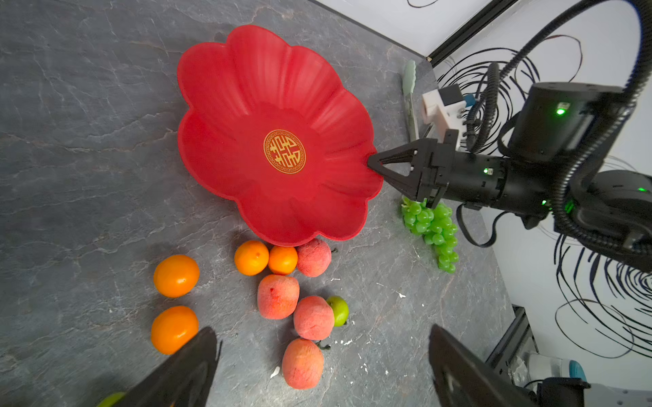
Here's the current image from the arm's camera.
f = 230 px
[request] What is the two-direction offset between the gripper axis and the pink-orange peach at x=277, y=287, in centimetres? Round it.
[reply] left: 4, down: 8
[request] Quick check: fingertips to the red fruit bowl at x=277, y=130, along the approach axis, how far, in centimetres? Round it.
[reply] 25
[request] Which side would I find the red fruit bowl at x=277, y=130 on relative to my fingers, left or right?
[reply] left
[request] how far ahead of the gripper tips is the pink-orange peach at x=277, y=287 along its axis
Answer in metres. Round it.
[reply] 0.10
